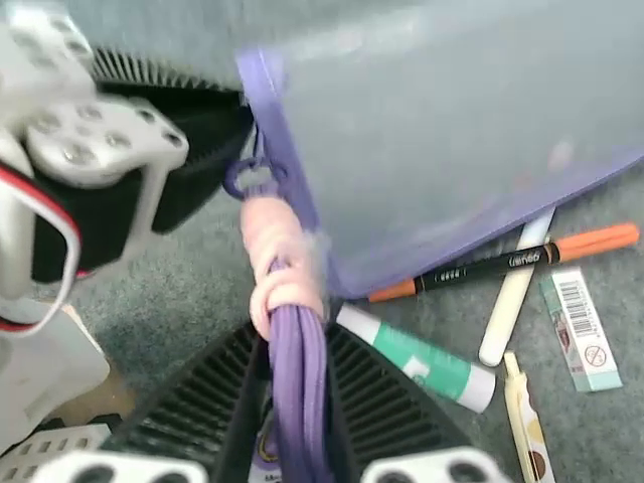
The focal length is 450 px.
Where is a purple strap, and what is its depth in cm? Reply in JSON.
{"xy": [296, 403], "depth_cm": 9.9}
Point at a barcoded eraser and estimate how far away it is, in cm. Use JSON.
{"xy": [579, 328], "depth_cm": 22.9}
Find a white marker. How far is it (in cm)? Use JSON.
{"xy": [512, 298], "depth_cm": 24.3}
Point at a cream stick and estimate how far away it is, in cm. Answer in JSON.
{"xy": [522, 413], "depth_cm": 22.1}
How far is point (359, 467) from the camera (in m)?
0.08
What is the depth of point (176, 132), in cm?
12.9
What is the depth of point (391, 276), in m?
0.24
